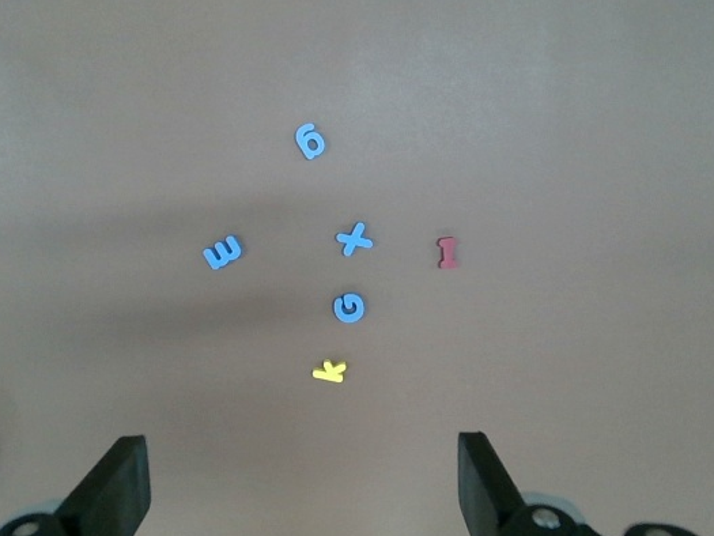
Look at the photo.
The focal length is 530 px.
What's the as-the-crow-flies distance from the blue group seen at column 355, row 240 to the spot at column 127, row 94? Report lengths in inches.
Around 10.6 inches.

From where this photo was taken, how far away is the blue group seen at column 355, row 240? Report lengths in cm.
It's about 54.4 centimeters away.

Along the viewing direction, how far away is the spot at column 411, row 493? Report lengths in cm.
61.8 centimeters or so.

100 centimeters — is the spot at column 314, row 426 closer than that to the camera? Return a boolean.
True

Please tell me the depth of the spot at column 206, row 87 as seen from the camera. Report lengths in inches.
20.0 inches or so.

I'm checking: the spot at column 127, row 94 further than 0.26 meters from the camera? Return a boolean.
True

